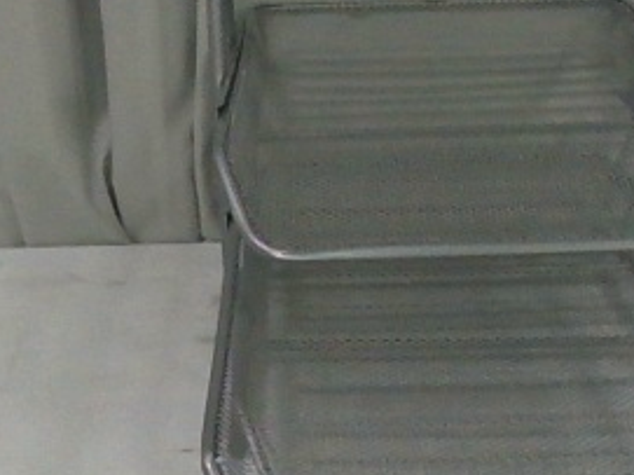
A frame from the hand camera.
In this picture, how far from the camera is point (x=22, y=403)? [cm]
Approximately 55.8 cm.
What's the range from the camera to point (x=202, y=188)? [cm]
Approximately 71.3 cm.
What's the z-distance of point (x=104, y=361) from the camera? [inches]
Approximately 23.5 in.
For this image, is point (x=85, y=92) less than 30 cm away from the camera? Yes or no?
No.
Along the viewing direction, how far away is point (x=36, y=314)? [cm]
Approximately 64.7 cm.
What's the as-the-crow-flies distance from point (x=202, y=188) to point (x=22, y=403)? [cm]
Approximately 22.8 cm.
